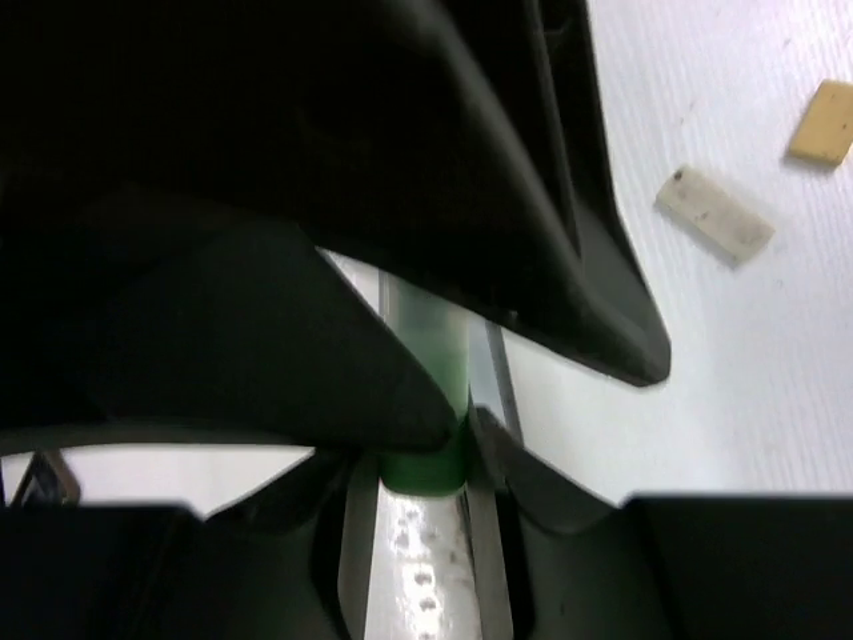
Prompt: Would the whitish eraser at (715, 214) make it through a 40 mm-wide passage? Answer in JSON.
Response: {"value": true}

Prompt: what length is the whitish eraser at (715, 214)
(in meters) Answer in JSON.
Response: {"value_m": 0.06}

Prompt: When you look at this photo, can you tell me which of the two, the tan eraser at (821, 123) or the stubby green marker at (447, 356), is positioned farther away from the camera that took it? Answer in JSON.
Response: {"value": "tan eraser"}

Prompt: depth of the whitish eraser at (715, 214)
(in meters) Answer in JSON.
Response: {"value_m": 0.25}

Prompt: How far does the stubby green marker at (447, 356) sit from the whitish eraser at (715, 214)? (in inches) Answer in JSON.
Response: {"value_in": 8}

